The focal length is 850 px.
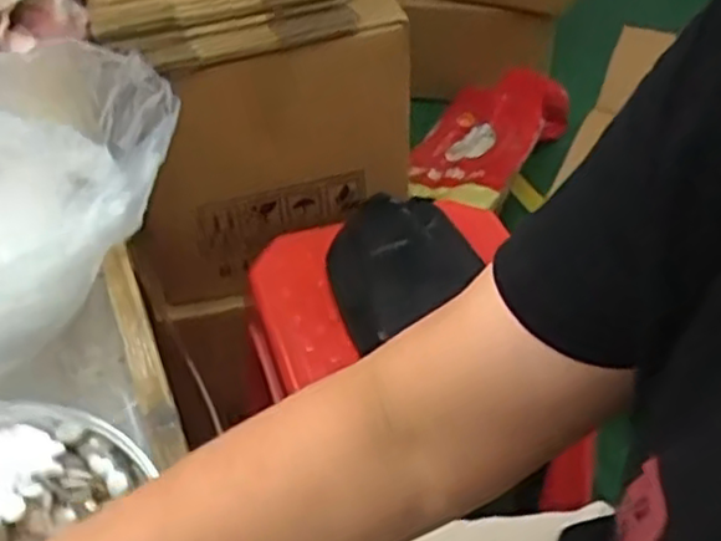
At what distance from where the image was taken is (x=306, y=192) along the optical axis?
98.4 centimetres

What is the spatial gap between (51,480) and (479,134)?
1.32m

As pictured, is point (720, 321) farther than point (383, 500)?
No

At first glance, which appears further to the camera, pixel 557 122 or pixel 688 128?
pixel 557 122

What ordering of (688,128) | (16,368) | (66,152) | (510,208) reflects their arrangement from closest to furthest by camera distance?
1. (688,128)
2. (16,368)
3. (66,152)
4. (510,208)

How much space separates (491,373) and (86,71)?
0.40 meters

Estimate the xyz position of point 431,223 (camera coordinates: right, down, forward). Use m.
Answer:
(0.069, -0.046, 0.819)

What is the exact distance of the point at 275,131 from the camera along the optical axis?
0.90 m

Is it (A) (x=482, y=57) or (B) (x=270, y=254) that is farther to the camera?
(A) (x=482, y=57)

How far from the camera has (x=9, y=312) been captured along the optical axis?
1.685 feet

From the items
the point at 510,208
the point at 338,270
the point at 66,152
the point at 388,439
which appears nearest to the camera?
the point at 388,439

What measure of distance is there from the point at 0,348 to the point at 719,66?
44.5cm

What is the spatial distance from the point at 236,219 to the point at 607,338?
0.70 m

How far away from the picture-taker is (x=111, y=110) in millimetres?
632

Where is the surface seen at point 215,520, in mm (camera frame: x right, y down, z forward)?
(-58, 99, 339)

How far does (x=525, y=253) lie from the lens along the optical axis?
33.9 centimetres

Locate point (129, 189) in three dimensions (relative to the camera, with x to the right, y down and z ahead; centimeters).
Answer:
(-15.7, -5.5, 57.8)

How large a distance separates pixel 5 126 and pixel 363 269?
36.8cm

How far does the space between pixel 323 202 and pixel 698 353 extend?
2.466ft

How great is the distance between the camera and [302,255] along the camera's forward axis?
0.89 meters

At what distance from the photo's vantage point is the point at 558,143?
1702 millimetres

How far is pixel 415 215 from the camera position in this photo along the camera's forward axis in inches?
32.58

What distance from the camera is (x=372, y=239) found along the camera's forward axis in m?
0.84
